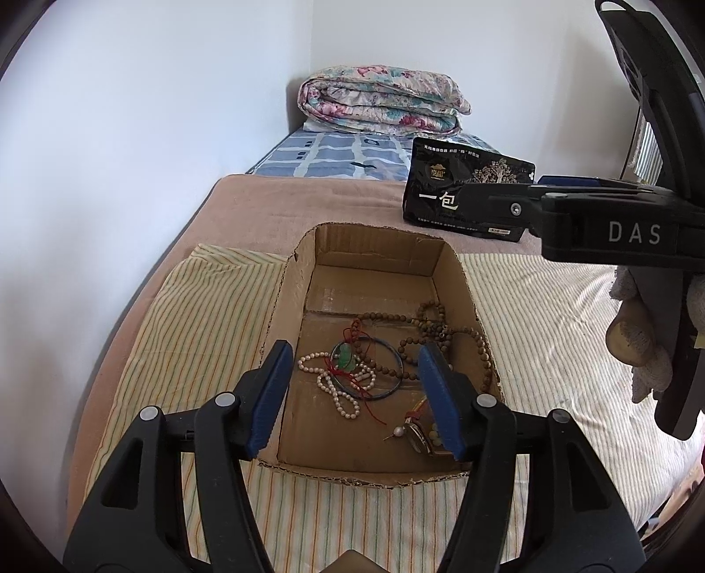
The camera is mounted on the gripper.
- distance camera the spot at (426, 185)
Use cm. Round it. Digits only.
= 42
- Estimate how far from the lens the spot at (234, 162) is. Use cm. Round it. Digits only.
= 59
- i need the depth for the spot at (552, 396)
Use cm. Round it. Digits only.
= 22
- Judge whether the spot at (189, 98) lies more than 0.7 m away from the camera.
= No.
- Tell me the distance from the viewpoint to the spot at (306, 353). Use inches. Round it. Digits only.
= 10
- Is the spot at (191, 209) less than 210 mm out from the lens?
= No.
